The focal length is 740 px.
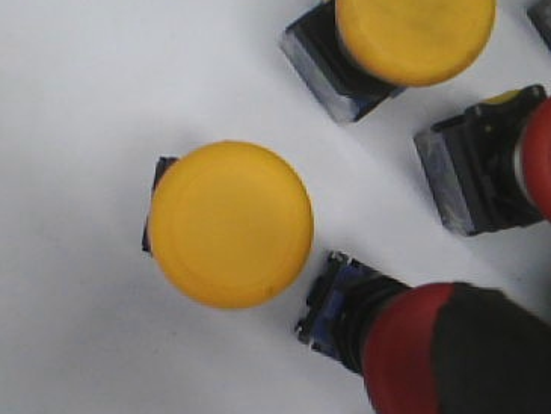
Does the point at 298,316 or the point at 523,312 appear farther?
the point at 298,316

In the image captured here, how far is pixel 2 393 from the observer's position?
23.2 centimetres

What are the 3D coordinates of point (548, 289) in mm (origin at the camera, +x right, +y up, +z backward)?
(92, -27, -263)

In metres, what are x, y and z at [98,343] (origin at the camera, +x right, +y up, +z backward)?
(-0.057, -0.044, -0.237)

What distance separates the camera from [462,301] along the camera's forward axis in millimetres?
117

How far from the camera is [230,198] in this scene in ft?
0.553

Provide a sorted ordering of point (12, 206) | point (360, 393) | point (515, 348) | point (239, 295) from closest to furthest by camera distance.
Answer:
1. point (515, 348)
2. point (239, 295)
3. point (12, 206)
4. point (360, 393)

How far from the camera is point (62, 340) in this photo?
235mm

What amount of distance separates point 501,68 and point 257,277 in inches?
5.33

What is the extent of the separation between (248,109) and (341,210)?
0.151ft

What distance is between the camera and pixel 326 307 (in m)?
0.221

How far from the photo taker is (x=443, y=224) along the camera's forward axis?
0.841 feet

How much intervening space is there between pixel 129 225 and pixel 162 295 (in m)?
0.025

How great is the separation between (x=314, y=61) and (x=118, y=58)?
6.5cm

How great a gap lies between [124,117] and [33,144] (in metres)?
0.030

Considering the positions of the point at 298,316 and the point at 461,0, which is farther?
the point at 298,316

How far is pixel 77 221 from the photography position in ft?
0.772

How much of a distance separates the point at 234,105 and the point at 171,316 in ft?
0.237

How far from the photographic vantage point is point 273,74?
0.246 meters

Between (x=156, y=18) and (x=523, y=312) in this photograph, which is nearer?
(x=523, y=312)

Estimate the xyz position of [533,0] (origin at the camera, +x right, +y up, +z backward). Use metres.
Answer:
(0.088, 0.071, -0.259)

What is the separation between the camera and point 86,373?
236 millimetres

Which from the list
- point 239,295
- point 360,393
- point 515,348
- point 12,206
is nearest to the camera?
point 515,348
